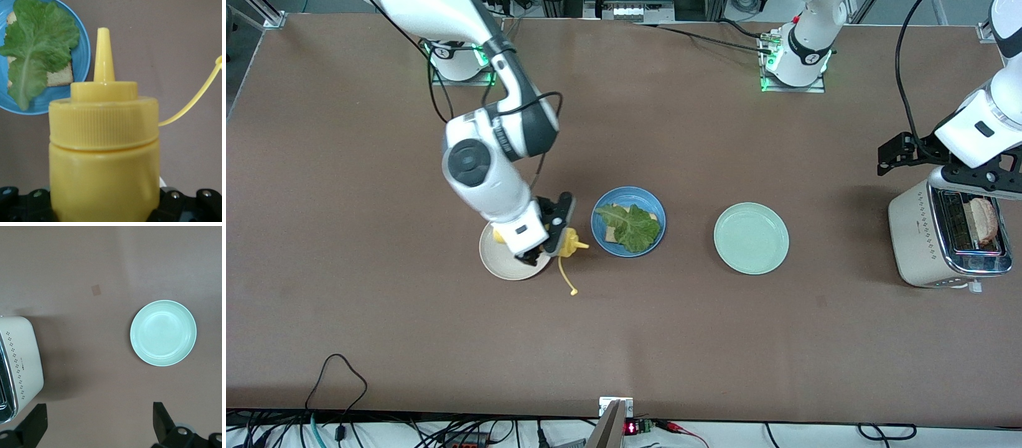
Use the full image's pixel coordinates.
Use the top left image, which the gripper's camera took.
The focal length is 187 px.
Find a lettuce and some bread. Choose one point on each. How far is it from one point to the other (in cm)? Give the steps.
Lettuce: at (39, 45), depth: about 28.7 cm
Bread: at (60, 78), depth: about 30.9 cm
Gap in the image plane: about 5.5 cm
Depth gap = 30.9 - 28.7 = 2.2 cm
Distance = sqrt(gap in the image plane^2 + depth gap^2) = sqrt(5.5^2 + 2.2^2) = 5.9 cm
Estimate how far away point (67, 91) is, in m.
0.318
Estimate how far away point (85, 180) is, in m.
0.081
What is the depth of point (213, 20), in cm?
32.9
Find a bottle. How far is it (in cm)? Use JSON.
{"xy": [103, 150], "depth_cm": 8.0}
